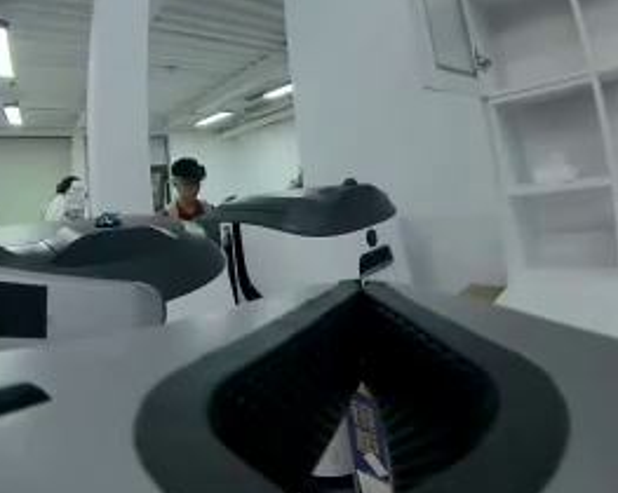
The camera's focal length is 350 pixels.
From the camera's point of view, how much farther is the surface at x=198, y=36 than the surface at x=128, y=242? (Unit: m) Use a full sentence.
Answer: The distance from the camera to the surface at x=198, y=36 exceeds that to the surface at x=128, y=242 by 3.00 metres.
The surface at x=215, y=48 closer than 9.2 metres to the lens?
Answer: yes
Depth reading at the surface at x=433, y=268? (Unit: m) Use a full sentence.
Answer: From where the picture was taken, the surface at x=433, y=268 is about 1.57 metres away.
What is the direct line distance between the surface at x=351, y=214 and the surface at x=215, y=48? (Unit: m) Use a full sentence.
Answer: The surface at x=351, y=214 and the surface at x=215, y=48 sit about 3.93 metres from each other.
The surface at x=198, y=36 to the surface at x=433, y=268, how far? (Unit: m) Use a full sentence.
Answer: The estimated distance from the surface at x=433, y=268 to the surface at x=198, y=36 is 3.78 metres.
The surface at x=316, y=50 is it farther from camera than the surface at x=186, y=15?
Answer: no
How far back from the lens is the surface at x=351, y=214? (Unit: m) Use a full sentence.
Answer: The camera's distance to the surface at x=351, y=214 comes out to 1.19 metres.
